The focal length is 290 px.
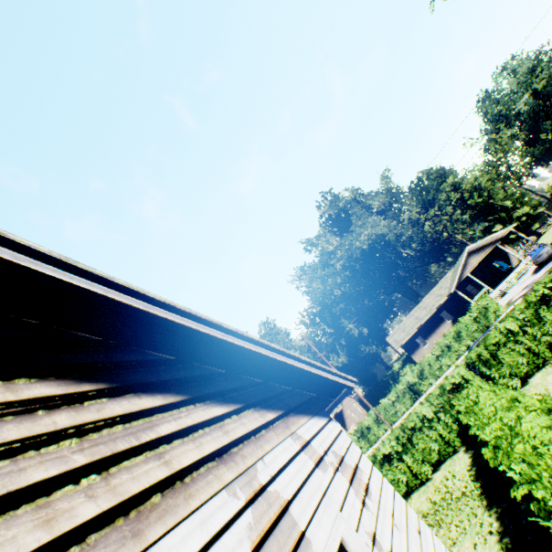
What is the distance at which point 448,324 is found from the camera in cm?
4085

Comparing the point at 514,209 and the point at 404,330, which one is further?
the point at 514,209

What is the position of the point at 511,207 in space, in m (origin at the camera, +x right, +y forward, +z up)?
(45.54, 56.13, 13.14)

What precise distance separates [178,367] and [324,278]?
2422 inches

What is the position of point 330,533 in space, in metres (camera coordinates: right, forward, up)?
(0.54, 2.90, -2.55)

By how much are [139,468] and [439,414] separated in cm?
1396

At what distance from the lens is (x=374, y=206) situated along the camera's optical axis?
6812 cm

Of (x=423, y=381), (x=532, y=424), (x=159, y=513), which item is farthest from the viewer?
(x=423, y=381)

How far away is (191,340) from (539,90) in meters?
43.2

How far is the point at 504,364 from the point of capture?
1196 centimetres

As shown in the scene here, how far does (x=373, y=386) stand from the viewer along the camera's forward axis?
57.6m

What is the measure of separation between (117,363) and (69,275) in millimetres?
909

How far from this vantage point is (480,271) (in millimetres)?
40729

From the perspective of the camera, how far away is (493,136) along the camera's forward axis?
244 feet

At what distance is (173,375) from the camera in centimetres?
317

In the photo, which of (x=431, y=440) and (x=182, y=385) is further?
(x=431, y=440)

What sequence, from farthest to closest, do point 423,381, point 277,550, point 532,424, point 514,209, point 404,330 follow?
point 514,209 → point 404,330 → point 423,381 → point 532,424 → point 277,550

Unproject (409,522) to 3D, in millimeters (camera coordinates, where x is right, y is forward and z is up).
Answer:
(1957, 4264, -3602)

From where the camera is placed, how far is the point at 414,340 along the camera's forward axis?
138 ft

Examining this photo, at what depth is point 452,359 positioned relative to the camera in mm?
26959

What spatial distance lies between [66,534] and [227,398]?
208cm

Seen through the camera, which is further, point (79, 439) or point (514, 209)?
point (514, 209)

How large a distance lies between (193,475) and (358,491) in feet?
9.02
